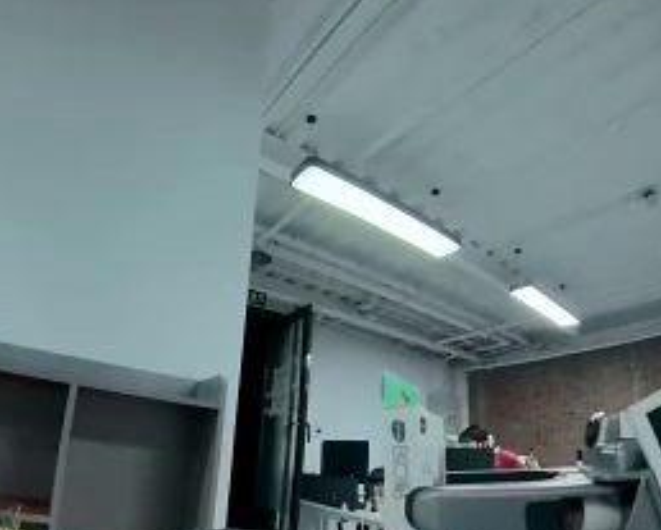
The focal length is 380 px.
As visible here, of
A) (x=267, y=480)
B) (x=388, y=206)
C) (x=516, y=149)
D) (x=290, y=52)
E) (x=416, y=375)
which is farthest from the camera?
(x=416, y=375)

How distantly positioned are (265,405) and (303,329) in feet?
2.830

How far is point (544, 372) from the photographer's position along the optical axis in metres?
4.652

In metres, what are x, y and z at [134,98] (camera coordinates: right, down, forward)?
(-0.454, -0.433, 0.861)

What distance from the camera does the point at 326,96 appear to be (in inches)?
77.99

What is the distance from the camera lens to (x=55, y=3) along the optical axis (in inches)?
32.43

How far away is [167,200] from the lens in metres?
0.814

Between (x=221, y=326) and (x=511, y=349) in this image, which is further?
(x=511, y=349)

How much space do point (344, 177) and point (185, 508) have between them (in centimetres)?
159.7

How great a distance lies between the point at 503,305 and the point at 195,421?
408.2cm

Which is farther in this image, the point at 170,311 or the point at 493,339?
the point at 493,339

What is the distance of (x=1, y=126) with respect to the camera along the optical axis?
0.619 m

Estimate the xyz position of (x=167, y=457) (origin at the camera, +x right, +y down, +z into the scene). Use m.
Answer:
(-0.284, 0.348, 0.597)

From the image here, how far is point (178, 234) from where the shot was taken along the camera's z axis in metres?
0.800

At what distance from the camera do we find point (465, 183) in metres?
2.568

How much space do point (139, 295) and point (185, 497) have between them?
0.403 metres

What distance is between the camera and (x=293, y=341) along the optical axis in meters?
3.589

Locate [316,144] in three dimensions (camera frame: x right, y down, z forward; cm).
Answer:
(-6.5, -69.9, 229.0)

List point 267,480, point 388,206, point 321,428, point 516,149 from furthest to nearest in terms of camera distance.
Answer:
point 321,428
point 267,480
point 516,149
point 388,206

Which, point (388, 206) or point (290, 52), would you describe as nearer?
point (290, 52)

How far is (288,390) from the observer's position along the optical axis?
3392mm

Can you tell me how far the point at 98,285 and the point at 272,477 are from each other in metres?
3.082

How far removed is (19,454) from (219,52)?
1.208 metres
